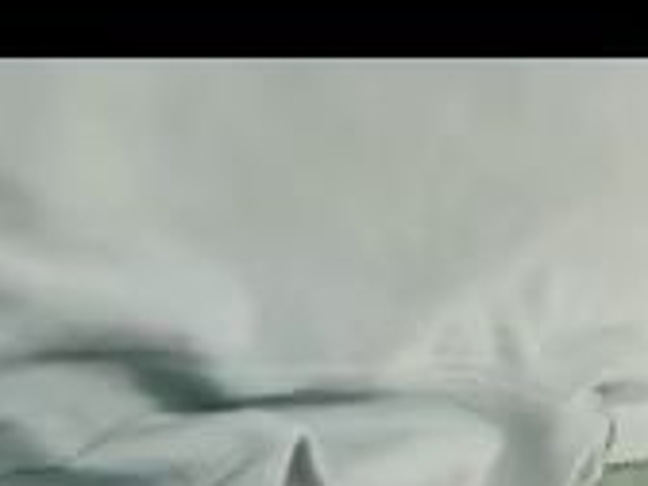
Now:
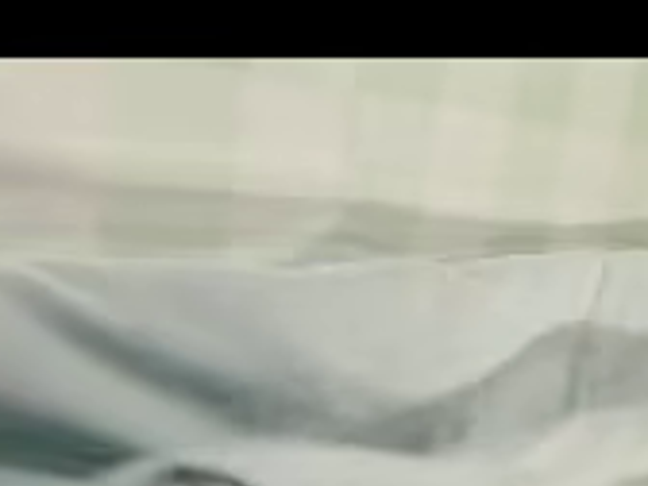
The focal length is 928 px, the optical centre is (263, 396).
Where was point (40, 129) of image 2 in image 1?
out of view
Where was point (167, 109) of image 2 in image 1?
out of view
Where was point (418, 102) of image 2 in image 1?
out of view
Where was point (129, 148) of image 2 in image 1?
out of view
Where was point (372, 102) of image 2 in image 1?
out of view
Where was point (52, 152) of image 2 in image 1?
out of view
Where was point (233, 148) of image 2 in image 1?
out of view
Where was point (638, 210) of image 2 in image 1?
out of view
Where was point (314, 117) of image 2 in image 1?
out of view
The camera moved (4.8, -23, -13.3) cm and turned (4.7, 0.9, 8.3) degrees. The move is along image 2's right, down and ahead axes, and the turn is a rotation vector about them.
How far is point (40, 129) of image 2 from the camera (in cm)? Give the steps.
Match in image 1: out of view, so can't triangulate
Estimated depth: about 20.2 cm
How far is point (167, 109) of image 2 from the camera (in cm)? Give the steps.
Match in image 1: out of view, so can't triangulate
Estimated depth: about 22.2 cm
